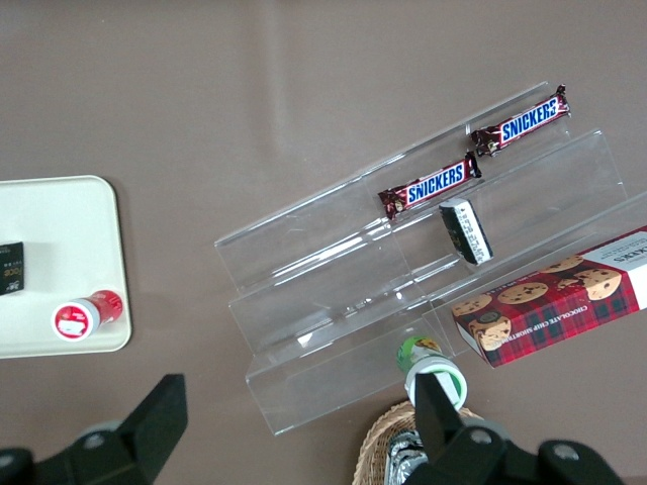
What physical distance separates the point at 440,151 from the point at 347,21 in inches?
8.55

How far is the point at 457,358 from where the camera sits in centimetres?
60.5

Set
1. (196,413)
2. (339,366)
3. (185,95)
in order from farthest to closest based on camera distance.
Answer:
(196,413)
(185,95)
(339,366)

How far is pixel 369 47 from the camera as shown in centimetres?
55.2

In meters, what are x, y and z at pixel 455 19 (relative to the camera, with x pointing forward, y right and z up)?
(0.549, 0.171, 0.299)

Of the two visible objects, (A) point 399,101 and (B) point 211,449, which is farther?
(B) point 211,449

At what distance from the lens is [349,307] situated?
1.907 feet

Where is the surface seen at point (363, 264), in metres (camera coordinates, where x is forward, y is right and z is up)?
(0.574, 0.048, -0.035)

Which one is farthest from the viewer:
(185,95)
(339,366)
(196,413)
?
(196,413)

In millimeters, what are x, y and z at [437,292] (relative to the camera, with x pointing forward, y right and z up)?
(582, 156, -77)

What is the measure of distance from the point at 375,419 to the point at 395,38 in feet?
1.80

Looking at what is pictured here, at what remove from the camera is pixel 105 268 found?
585mm

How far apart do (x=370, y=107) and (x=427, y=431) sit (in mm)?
500

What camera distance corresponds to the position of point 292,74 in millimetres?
556

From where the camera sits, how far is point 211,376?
1.976ft

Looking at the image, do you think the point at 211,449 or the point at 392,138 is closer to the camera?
the point at 392,138

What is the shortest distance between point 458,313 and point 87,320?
0.44 metres

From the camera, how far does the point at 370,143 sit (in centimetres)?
56.3

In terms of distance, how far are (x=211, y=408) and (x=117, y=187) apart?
1.161 ft

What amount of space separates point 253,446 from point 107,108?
0.54 metres

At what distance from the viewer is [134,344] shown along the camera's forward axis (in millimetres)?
597

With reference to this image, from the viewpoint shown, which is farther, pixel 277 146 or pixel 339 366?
pixel 277 146

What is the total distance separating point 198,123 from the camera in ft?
1.85
